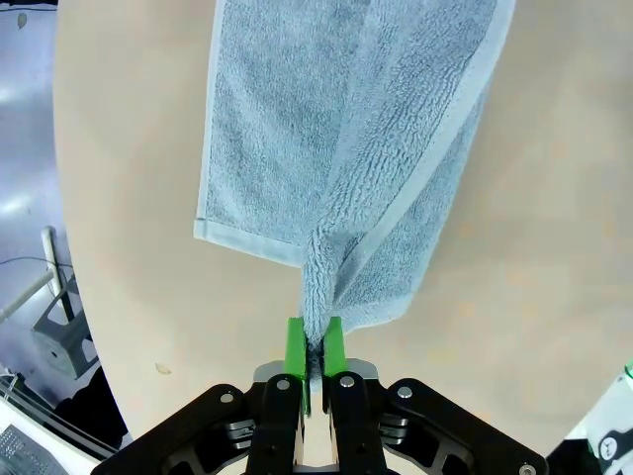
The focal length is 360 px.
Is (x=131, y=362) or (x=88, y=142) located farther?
(x=131, y=362)

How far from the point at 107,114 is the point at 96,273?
0.527 feet

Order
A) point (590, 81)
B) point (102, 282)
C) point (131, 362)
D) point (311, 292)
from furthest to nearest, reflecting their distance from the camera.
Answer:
point (131, 362) → point (102, 282) → point (590, 81) → point (311, 292)

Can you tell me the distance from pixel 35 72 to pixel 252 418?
1.78 meters

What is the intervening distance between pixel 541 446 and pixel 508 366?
0.606 feet

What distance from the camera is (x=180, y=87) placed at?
0.22m

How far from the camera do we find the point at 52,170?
1322 millimetres

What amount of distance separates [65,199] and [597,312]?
1.618 ft

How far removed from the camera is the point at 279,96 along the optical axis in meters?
0.21

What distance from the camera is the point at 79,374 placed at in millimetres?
1263

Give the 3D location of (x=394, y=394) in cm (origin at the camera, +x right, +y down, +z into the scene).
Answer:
(2.4, 4.5, 9.9)

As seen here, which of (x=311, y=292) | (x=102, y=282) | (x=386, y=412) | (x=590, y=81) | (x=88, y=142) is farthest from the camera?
(x=102, y=282)

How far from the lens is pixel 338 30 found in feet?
0.62

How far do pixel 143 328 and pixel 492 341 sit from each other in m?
0.33

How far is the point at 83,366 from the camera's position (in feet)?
4.25

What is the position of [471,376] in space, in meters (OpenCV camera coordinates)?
(0.142, 0.121, 0.290)

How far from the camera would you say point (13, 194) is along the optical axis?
1.44m

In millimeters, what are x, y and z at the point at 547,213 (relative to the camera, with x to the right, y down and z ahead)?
(163, -21, 215)

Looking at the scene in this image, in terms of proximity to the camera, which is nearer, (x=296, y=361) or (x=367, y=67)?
(x=296, y=361)

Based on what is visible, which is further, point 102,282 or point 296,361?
point 102,282

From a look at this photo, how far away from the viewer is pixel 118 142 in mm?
245

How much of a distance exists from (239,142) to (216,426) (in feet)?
0.61

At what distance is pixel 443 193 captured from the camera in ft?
0.72
